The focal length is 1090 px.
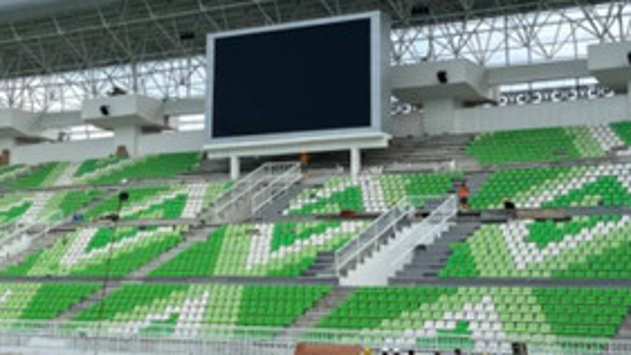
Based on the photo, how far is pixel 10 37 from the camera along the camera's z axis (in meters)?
58.9

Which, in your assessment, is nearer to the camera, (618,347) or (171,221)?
(618,347)

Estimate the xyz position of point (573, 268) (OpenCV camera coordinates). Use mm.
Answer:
(8231, 2879, 36740)

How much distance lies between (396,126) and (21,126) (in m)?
23.4

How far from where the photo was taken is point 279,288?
38997 mm

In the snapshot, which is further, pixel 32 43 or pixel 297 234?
pixel 32 43

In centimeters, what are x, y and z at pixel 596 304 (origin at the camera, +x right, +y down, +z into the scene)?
(819, 369, 3380)

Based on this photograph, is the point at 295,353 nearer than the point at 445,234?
Yes

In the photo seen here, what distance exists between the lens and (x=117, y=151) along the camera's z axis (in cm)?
6135

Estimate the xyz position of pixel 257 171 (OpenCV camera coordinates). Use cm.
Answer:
(-274, -26, 5143)

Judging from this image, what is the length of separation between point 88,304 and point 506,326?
1581 centimetres

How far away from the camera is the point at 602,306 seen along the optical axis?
33562 mm

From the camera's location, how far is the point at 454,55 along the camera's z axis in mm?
53905

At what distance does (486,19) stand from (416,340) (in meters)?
23.7

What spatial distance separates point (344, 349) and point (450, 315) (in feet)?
12.5

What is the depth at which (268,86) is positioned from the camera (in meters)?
49.9

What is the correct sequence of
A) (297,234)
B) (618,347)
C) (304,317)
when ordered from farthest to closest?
(297,234) > (304,317) > (618,347)

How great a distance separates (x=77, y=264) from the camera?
45459 mm

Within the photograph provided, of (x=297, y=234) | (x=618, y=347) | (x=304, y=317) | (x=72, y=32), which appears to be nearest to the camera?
(x=618, y=347)

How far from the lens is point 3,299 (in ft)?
140

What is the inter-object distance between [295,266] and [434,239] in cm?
540

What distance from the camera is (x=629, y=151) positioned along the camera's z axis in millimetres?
46579

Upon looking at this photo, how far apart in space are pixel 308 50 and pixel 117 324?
1644cm
